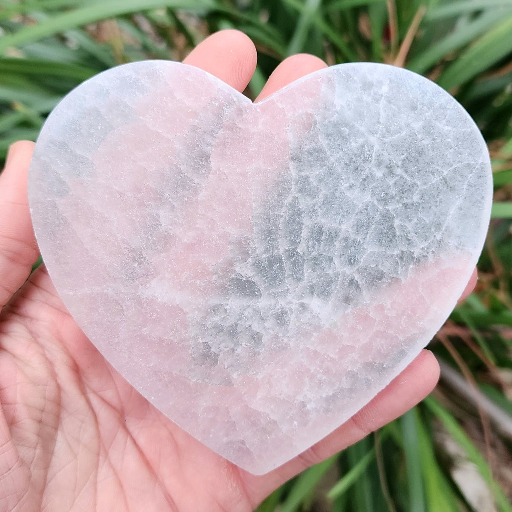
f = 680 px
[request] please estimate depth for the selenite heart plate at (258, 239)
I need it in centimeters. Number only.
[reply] 16.3
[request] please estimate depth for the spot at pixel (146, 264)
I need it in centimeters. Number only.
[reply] 16.2
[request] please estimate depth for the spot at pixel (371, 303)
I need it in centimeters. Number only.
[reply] 16.4
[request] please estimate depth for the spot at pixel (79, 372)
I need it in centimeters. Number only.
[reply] 17.5
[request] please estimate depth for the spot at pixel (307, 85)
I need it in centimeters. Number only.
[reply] 16.4
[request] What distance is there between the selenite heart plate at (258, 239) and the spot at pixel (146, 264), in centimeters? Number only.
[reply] 2.8
